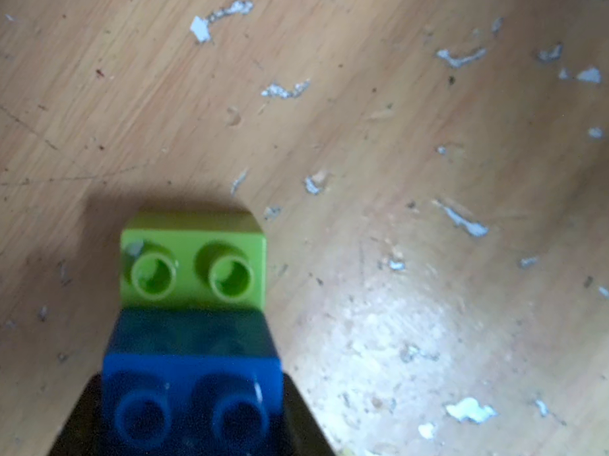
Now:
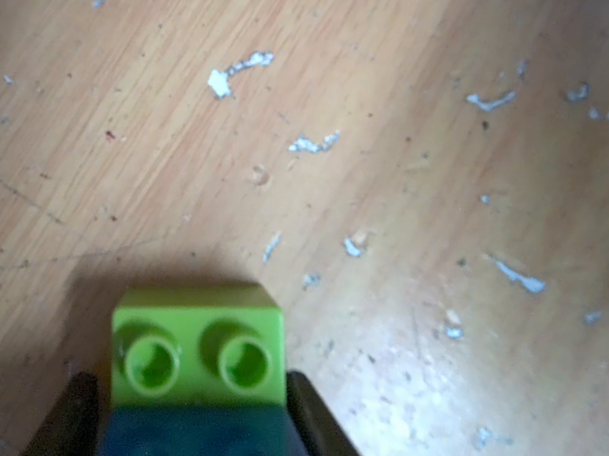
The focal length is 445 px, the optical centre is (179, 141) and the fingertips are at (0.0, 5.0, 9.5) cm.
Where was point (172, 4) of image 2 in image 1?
out of view
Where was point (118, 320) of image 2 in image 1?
[126, 238]
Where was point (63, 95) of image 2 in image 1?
[58, 35]
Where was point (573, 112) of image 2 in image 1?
[542, 71]
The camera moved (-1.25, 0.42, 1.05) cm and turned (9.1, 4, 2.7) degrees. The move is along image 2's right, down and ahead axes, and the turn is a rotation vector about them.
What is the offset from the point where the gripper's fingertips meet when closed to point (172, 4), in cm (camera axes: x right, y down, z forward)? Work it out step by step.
Match in image 1: out of view, so can't triangulate
Estimated depth ≈ 10.3 cm
Right of the camera ≈ -0.2 cm
Down from the camera ≈ -3.0 cm
From the fingertips = (right, down, depth) − fingertips = (-0.2, -3.0, 10.3) − (0.0, 5.0, 9.5) = (-0.2, -8.0, 0.8) cm
Is that point where the fingertips would close? no
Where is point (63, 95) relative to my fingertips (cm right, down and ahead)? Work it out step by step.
Match in image 1: (58, 35)
Lens distortion: small
With the camera's turn undone = (58, 35) rotated by (-9.1, -4, -2.7) degrees = (24, 113)
Disparity in x = 24 − 63 = -39 px
Pixels from centre = 24 − 179 = -155 px
Depth = (focal length × move right − pixels from centre × move ahead) / disparity = (445 × (-1.25) − (-155) × 1.05) / (-39) = (-556.25 − (-162.75)) / (-39) = -393.5 / (-39) = 10.1 cm
Right of the camera = (x − centre x) × depth / focal length = (63 − 179) × 10.1 / 445 = -2.6 cm
Down from the camera = (y − centre y) × depth / focal length = (95 − 141) × 10.1 / 445 = -1.0 cm
From the fingertips = (right, down, depth) − fingertips = (-2.6, -1.0, 10.1) − (0.0, 5.0, 9.5) = (-2.6, -6.0, 0.6) cm
Is that point where the fingertips would close? no
